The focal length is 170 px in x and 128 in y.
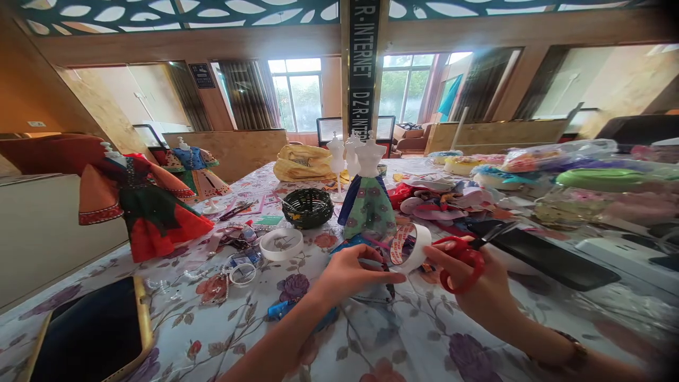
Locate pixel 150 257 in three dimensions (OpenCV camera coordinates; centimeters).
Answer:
(-34.4, 16.0, 32.0)

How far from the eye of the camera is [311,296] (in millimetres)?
177

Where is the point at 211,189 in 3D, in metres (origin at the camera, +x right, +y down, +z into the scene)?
(-0.344, -0.015, 0.480)

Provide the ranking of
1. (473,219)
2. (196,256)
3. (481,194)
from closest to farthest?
(196,256) < (473,219) < (481,194)

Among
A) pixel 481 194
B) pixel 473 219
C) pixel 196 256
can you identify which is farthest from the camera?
pixel 481 194

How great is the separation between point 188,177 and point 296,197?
10.98 inches

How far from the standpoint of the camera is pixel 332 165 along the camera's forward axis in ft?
1.56

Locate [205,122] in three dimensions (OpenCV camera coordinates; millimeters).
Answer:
(-1801, -1340, 2399)

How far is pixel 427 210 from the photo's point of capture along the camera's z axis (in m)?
0.41

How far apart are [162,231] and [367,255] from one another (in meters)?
0.38

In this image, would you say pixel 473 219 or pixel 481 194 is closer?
pixel 473 219

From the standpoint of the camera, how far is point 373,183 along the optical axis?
0.32 metres

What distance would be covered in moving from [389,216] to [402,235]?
0.06m

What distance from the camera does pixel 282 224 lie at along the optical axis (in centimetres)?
41.0

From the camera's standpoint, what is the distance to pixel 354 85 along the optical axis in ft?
22.44

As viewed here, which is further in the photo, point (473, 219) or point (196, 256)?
point (473, 219)

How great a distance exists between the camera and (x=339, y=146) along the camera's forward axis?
1.452ft

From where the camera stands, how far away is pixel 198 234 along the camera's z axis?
1.264ft

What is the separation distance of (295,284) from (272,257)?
8.4 cm

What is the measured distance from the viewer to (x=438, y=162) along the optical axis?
99.7 centimetres

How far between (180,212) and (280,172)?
1.450 feet

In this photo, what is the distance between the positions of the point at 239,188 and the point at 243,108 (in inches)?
95.99
